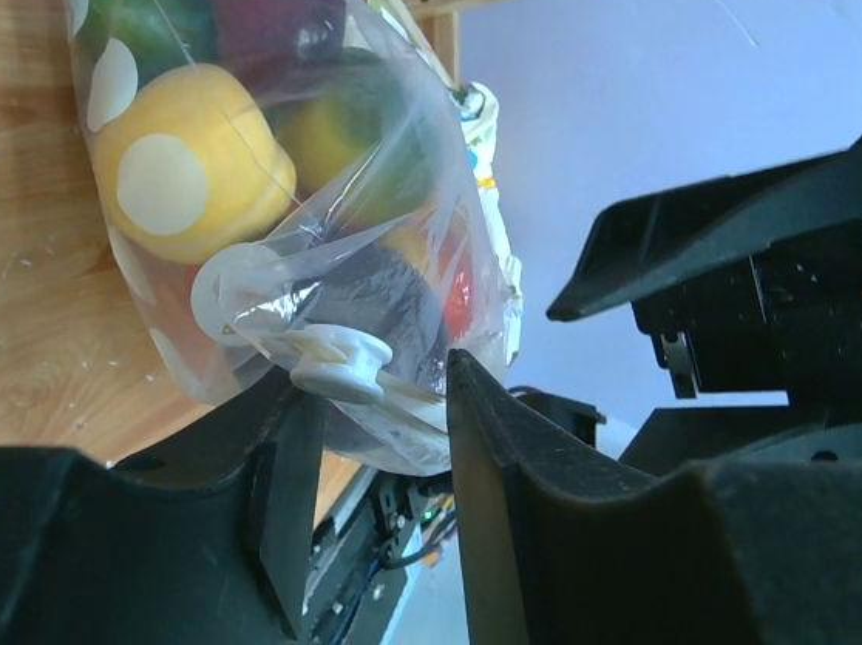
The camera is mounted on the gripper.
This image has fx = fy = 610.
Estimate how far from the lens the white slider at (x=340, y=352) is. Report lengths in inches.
~5.1 in
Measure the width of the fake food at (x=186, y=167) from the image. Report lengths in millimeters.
~55 mm
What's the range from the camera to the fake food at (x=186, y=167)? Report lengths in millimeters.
~175 mm
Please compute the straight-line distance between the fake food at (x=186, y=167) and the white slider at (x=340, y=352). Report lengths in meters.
~0.083 m
